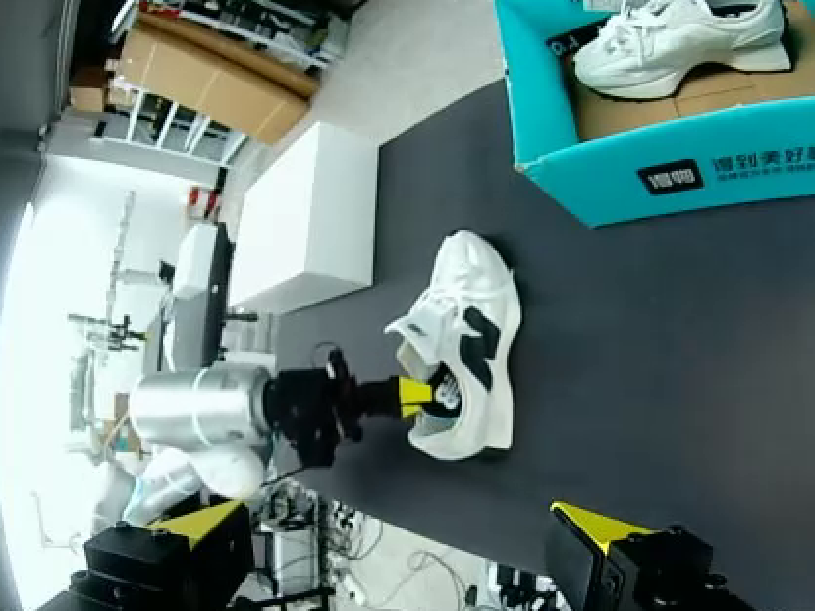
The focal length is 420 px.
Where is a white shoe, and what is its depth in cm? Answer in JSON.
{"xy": [458, 331], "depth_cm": 46.0}
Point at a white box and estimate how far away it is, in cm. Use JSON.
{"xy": [309, 213], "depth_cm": 64.5}
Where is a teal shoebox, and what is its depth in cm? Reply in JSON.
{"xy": [715, 166], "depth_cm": 24.6}
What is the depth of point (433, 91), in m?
1.826
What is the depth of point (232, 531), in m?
0.096
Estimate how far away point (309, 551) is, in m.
2.026
